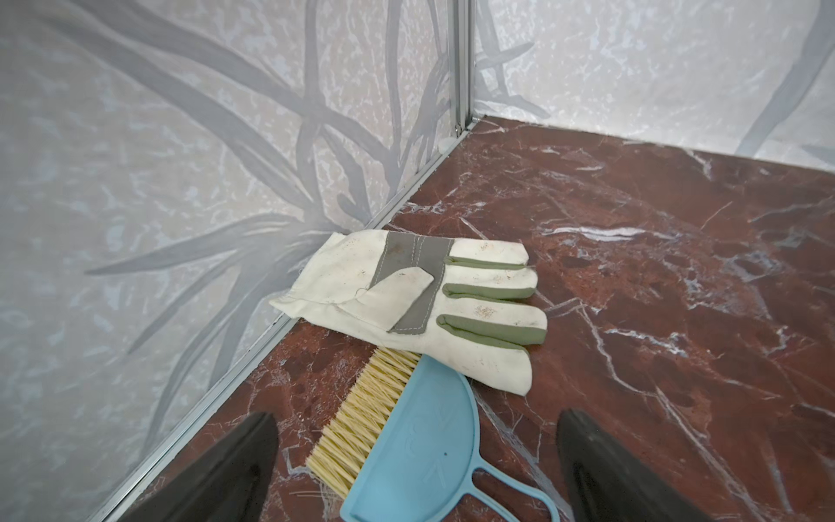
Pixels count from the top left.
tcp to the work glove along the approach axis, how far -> It's 6.8 inches.
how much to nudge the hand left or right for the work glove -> Close to 0.2 inches left.
